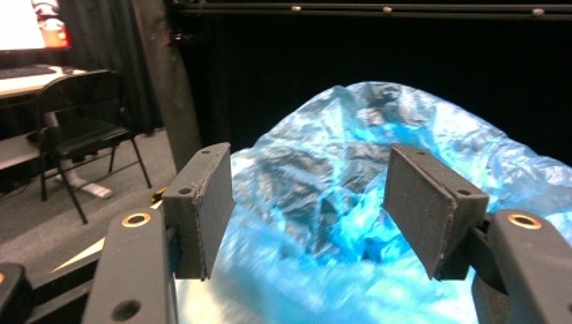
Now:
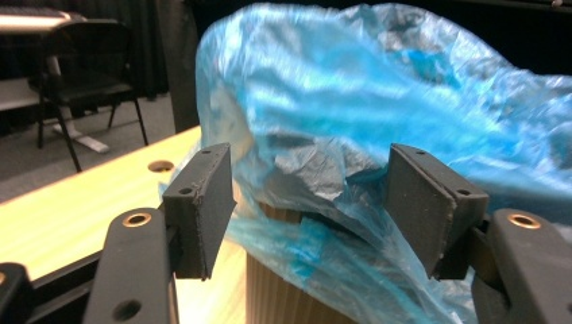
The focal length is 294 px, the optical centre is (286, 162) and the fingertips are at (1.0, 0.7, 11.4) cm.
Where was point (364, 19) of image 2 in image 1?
[341, 98]
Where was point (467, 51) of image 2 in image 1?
[451, 126]
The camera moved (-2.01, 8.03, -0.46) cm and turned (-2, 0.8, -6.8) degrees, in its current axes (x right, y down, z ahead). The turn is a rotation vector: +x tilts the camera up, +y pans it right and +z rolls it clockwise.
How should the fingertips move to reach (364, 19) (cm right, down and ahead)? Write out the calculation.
Same point in image 1: (341, 98)
Lens distortion: small
With the camera's turn undone = (341, 98) rotated by (2, -0.8, 6.8) degrees = (345, 94)
Disparity in y = 94 - 19 = 75 px
Pixels from centre = 94 - 162 = -68 px
Depth = (focal length × move down - pixels from centre × move ahead) / disparity = (294 × 8.03 - (-68) × (-0.46)) / 75 = (2360.82 - 31.28) / 75 = 2329.54 / 75 = 31.1 cm
Right of the camera ≈ 8.4 cm
Down from the camera ≈ -15.2 cm
Offset = (right, down, depth) - fingertips = (8.4, -15.2, 31.1) - (1.0, 0.7, 11.4) = (7.4, -15.9, 19.7) cm
If I closed now, would that point be between the fingertips? no
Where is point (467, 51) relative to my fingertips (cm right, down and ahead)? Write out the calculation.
Same point in image 1: (451, 126)
Lens distortion: small
With the camera's turn undone = (451, 126) rotated by (2, -0.8, 6.8) degrees = (450, 135)
Disparity in y = 135 - 51 = 84 px
Pixels from centre = 135 - 162 = -27 px
Depth = (focal length × move down - pixels from centre × move ahead) / disparity = (294 × 8.03 - (-27) × (-0.46)) / 84 = (2360.82 - 12.42) / 84 = 2348.4 / 84 = 28.0 cm
Right of the camera ≈ 17.5 cm
Down from the camera ≈ -10.6 cm
Offset = (right, down, depth) - fingertips = (17.5, -10.6, 28.0) - (1.0, 0.7, 11.4) = (16.5, -11.3, 16.6) cm
If I closed now, would that point be between the fingertips? no
